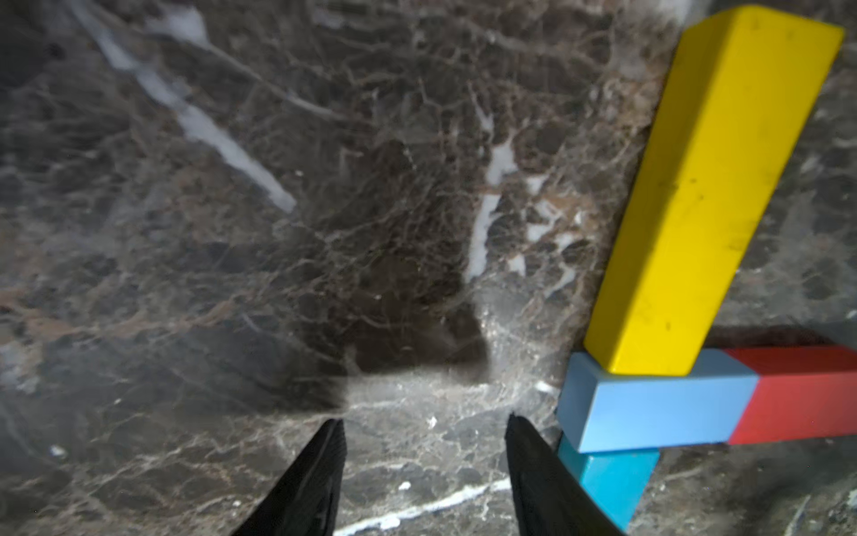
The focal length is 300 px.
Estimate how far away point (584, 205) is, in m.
0.088
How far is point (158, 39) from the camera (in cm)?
6.4
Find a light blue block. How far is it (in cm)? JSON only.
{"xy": [617, 412], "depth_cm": 9.6}
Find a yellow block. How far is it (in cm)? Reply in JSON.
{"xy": [754, 58], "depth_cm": 6.7}
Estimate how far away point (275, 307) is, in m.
0.087
